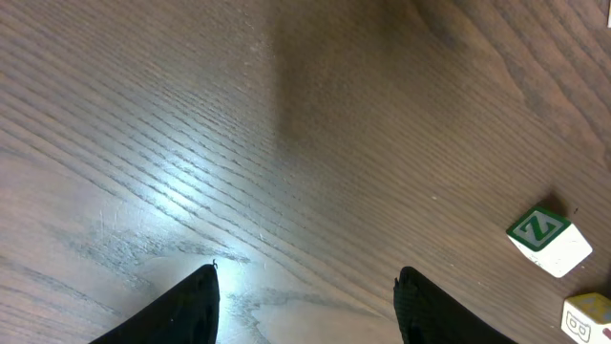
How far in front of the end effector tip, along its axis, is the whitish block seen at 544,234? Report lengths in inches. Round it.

4

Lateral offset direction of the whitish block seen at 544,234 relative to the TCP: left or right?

right

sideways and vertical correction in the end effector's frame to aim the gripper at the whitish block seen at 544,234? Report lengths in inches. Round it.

6 right, then 2 down

